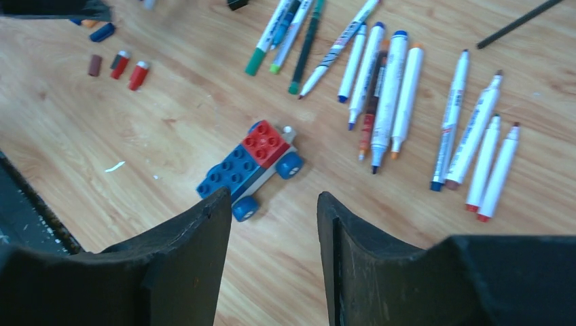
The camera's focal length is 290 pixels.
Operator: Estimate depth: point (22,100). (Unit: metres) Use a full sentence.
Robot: Seen from the camera, point (22,100) lies at a depth of 0.475 m.
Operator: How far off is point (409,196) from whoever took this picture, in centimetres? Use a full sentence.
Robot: The camera sees point (409,196) at a depth of 26.1 cm.
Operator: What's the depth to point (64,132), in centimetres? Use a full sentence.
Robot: The z-distance from the camera to point (64,132) is 42.8 cm.
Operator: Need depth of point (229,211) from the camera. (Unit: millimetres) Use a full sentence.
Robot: From the viewpoint of this photo, point (229,211) is 146 mm away.
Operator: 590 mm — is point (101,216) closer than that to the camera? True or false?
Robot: true
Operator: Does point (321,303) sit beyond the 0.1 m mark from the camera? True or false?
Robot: true
